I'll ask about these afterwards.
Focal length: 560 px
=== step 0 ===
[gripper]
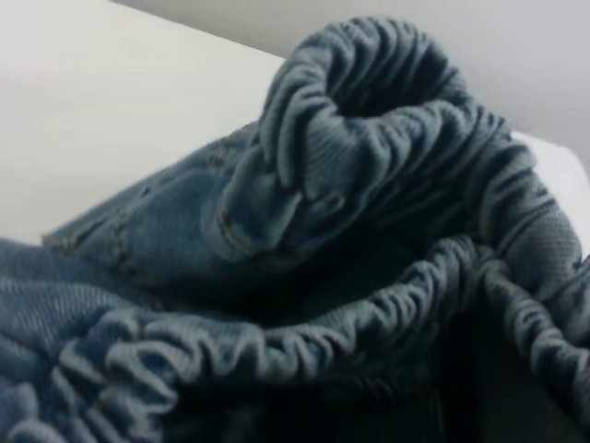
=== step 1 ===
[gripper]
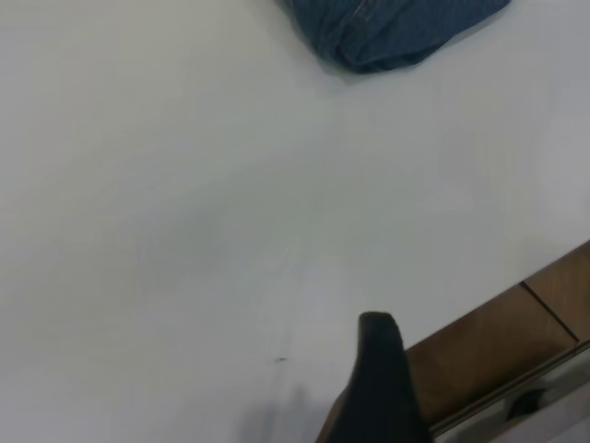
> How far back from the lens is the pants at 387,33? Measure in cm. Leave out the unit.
42.1
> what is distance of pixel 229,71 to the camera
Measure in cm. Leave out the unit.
43.2
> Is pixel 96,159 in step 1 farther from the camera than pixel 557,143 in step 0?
no
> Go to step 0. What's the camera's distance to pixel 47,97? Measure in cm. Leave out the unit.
37.7
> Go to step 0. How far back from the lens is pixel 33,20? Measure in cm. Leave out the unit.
39.6
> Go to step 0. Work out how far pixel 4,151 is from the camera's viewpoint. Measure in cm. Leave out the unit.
34.5
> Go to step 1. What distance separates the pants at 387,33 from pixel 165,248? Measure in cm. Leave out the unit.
22.5
